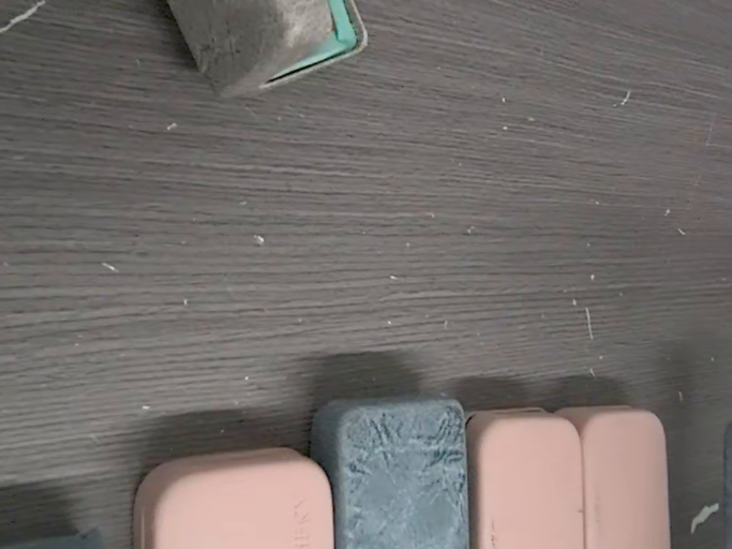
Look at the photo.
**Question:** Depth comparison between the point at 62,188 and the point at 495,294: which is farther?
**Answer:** The point at 495,294.

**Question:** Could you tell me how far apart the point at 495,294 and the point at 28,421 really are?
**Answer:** 0.227m.

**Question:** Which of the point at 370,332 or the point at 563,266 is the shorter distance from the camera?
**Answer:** The point at 370,332.

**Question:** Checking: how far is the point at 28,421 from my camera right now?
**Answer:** 0.235m.

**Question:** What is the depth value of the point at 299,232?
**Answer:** 0.305m.

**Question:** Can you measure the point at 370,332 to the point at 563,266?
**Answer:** 0.137m.

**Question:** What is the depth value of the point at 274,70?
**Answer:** 0.247m.

